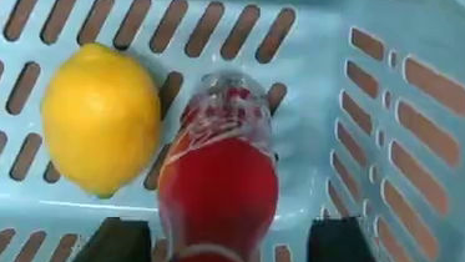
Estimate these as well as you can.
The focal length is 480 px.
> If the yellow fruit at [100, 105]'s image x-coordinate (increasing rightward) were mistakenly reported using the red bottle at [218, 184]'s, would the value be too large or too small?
too large
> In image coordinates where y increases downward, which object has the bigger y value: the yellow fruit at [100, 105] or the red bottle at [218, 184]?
the red bottle
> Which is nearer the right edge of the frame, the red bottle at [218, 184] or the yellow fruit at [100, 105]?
the red bottle
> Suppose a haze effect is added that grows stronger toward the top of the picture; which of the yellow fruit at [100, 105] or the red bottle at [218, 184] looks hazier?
the yellow fruit
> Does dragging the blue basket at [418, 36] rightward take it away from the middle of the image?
yes
